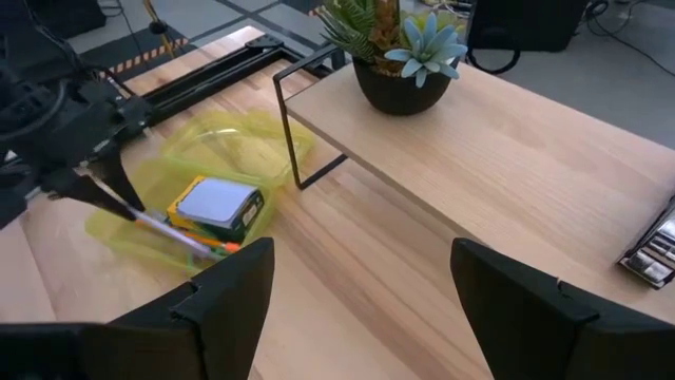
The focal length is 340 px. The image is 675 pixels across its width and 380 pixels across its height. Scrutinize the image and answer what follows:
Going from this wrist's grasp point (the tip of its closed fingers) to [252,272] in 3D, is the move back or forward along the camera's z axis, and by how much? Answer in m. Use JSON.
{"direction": "back", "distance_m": 0.025}

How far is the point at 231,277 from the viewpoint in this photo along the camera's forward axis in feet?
0.250

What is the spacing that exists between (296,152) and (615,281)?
1.358ft

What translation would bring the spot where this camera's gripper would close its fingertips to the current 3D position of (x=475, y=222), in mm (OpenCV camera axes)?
(100, 4, 158)

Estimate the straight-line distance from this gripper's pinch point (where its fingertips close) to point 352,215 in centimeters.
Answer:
35.1

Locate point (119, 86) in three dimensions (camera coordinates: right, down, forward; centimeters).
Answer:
(-41.2, -20.5, 65.5)

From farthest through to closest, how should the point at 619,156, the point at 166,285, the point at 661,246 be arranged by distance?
the point at 166,285 → the point at 619,156 → the point at 661,246

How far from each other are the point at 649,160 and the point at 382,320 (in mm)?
285

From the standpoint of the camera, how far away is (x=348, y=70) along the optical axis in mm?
417

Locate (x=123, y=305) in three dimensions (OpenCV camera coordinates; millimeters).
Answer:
(-245, 132, 398)

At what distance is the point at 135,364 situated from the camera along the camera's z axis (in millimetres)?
43

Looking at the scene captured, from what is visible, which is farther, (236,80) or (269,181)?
(236,80)

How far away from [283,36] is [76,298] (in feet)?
8.501

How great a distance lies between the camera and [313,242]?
1.432 feet

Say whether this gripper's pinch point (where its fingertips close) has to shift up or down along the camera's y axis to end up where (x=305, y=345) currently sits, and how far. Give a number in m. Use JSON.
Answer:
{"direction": "down", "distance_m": 0.141}

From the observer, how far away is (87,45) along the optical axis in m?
2.762

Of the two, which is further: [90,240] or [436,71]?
[90,240]

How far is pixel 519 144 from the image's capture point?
1.041 feet

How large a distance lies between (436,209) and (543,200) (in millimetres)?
86

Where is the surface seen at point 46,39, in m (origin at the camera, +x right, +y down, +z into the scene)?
(-0.381, -0.204, 0.452)

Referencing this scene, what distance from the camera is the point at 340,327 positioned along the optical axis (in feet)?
1.202

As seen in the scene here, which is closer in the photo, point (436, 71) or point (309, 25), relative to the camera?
point (436, 71)

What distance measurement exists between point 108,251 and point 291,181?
260 millimetres

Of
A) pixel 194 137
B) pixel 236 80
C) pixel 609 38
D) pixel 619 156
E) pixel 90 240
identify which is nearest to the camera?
pixel 619 156

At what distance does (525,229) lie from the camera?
0.259m

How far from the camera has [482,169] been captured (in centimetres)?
30.1

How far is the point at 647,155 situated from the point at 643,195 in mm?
52
